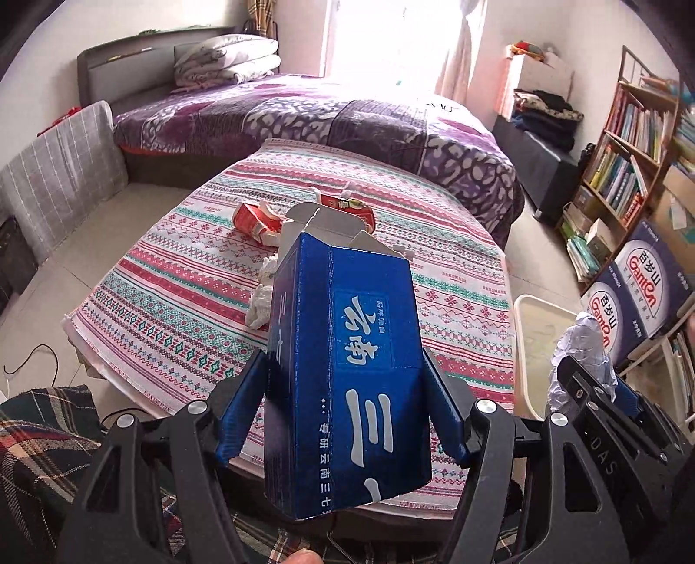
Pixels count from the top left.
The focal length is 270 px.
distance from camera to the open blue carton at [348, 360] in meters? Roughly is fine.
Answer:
0.09
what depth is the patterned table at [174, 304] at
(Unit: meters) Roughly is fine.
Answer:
0.30
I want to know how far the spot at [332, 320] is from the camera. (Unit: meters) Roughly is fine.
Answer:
0.10
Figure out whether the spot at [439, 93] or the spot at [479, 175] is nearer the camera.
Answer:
spot at [479, 175]
